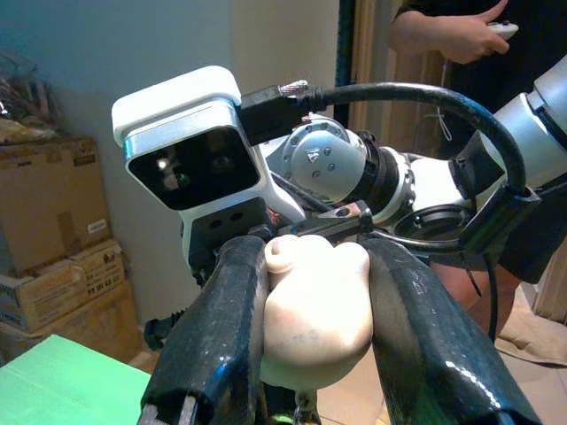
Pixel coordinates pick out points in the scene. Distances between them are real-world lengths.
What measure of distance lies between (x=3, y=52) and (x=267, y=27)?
27.44 inches

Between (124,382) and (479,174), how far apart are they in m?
0.52

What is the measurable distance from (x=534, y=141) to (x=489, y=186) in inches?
1.86

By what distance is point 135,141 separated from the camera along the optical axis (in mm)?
128

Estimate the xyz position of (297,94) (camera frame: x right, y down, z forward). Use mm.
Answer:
(4, -43, 131)

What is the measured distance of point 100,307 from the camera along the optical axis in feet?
3.46

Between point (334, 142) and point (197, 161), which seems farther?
point (334, 142)

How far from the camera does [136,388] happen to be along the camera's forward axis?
495mm

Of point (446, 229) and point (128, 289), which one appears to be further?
point (128, 289)

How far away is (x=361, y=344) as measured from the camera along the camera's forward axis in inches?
3.19

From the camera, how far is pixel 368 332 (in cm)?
8.3

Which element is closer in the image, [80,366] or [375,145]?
[375,145]

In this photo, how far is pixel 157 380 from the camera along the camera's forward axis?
58 mm

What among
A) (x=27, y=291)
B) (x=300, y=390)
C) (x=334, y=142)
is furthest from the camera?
(x=27, y=291)

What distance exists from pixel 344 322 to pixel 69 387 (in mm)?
568

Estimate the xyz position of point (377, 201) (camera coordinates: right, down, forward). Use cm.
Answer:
(7.2, -0.9, 28.7)

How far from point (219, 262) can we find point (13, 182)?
40.51 inches

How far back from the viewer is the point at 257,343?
2.70 inches

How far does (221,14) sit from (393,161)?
0.70 metres

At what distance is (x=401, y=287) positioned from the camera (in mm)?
71

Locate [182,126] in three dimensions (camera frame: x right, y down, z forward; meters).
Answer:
(-0.036, -0.030, 0.123)

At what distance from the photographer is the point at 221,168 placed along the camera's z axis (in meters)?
0.14

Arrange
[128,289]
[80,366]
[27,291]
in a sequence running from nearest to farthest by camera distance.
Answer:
[80,366], [27,291], [128,289]
